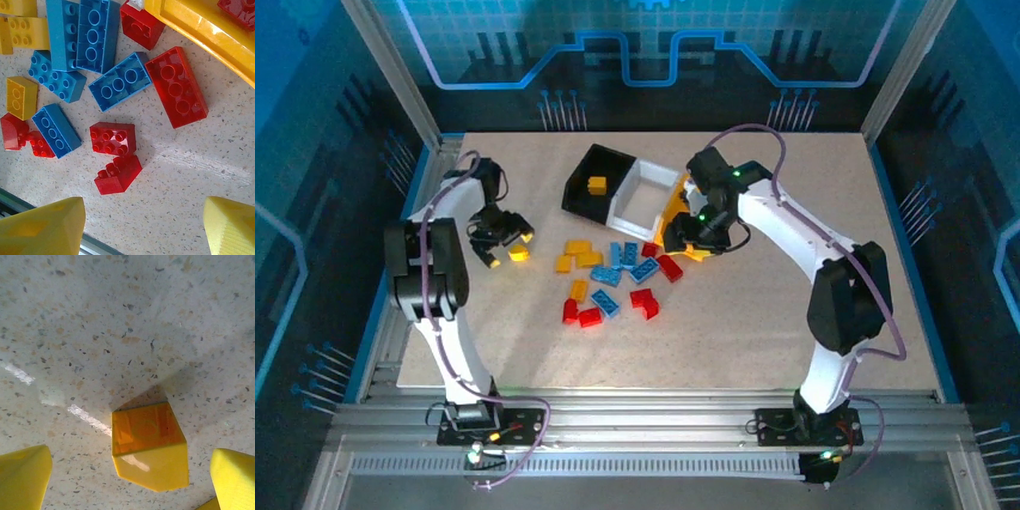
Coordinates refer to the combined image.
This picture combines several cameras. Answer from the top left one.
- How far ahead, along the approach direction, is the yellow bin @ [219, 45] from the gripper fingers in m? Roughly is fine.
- 0.08 meters
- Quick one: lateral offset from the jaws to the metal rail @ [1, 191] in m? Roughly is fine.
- Left by 0.28 meters
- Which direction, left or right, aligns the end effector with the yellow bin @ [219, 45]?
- Right
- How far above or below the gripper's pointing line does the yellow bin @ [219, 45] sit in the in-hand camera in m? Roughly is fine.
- Up by 0.06 meters
